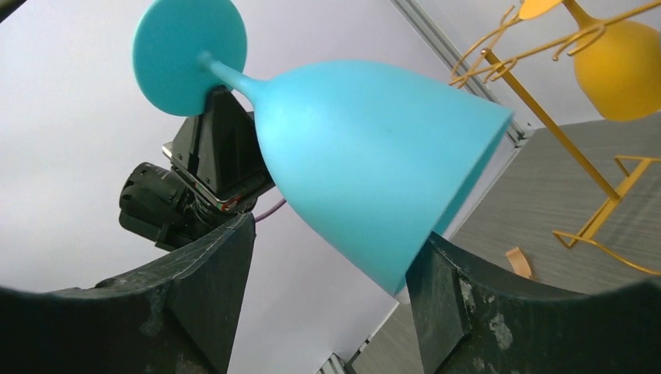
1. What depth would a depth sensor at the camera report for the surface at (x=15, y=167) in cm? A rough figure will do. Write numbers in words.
fifty-nine centimetres
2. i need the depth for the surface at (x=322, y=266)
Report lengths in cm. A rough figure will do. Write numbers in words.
seventy-eight centimetres
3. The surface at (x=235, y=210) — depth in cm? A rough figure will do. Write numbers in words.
twenty-eight centimetres
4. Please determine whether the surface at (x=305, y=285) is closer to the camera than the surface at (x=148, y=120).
no
